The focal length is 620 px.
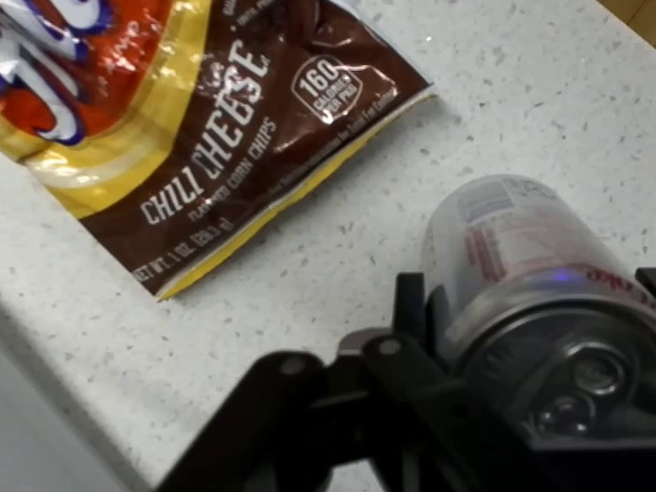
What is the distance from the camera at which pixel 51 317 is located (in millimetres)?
235

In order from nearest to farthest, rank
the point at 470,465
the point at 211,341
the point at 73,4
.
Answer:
the point at 470,465, the point at 73,4, the point at 211,341

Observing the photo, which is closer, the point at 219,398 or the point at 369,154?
the point at 369,154

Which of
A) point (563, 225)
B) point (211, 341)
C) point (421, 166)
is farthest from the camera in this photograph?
point (211, 341)

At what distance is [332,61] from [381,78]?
1.5 centimetres

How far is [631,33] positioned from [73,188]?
0.592 feet

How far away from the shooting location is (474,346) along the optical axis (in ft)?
0.40

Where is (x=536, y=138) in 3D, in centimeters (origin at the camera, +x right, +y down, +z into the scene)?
(6.9, -3.6, 19.7)

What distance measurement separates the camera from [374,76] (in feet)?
0.60

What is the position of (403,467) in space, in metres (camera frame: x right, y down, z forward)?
(0.013, 0.038, 0.106)

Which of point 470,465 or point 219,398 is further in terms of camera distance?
point 219,398

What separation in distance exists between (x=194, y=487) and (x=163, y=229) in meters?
0.13

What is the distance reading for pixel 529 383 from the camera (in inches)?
4.86

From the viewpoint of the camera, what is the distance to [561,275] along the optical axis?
12.3 centimetres

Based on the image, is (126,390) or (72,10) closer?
(72,10)

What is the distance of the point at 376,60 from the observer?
18.2 centimetres

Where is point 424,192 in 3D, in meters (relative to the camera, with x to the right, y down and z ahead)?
(0.033, -0.018, 0.208)

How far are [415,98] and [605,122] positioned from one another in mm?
66

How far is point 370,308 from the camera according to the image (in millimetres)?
223

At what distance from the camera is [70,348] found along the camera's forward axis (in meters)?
0.24

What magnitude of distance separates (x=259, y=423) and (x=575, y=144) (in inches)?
5.73

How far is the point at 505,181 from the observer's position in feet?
0.60

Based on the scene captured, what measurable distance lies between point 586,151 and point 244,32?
11.4 centimetres
